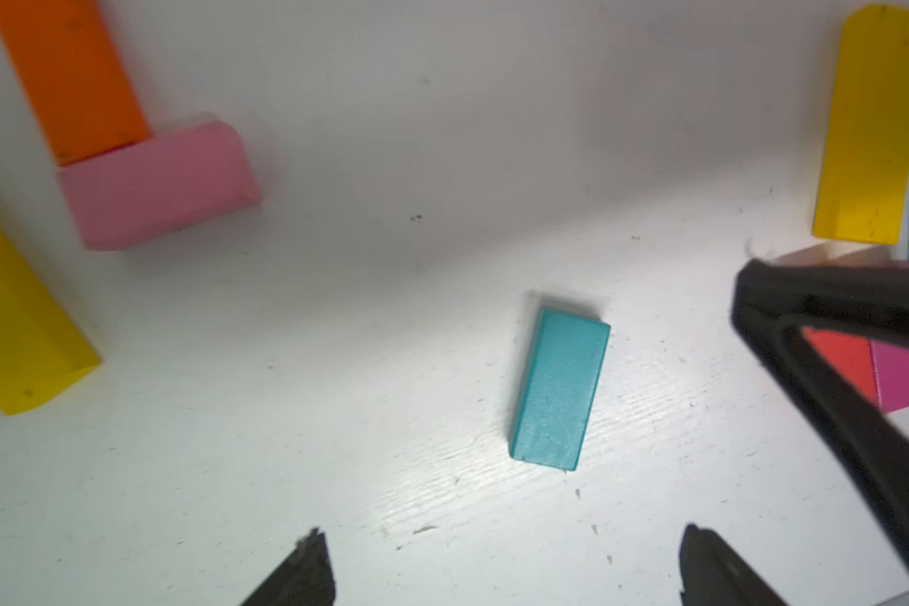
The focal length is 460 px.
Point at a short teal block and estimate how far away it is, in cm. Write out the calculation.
Pixel: (563, 364)
Endpoints: (542, 463), (576, 316)
Size in pixels = √((576 − 542)² + (463 − 316)²) = 151 px
True size ≈ 5.9 cm
Depth = focal length × true size ÷ size in pixels = 460 × 5.9 ÷ 151 = 18.0 cm
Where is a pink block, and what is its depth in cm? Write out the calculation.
Pixel: (173, 180)
Endpoints: (73, 215), (245, 156)
Size in pixels = √((245 − 73)² + (215 − 156)²) = 182 px
True size ≈ 5.9 cm
Depth = focal length × true size ÷ size in pixels = 460 × 5.9 ÷ 182 = 14.9 cm
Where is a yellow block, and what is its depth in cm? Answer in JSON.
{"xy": [885, 33], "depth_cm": 17.8}
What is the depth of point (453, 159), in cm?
17.8
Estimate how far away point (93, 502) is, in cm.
17.9
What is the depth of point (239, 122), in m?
0.17
